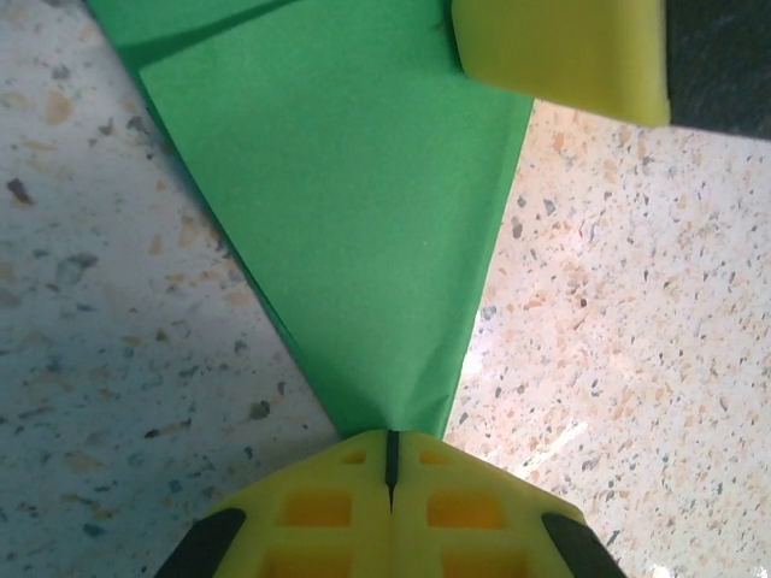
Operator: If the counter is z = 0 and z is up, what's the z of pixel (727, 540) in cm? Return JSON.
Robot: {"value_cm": 0.0}
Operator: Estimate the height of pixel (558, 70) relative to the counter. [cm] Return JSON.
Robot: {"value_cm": 2.4}
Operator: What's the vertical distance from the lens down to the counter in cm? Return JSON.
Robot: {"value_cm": 8.0}
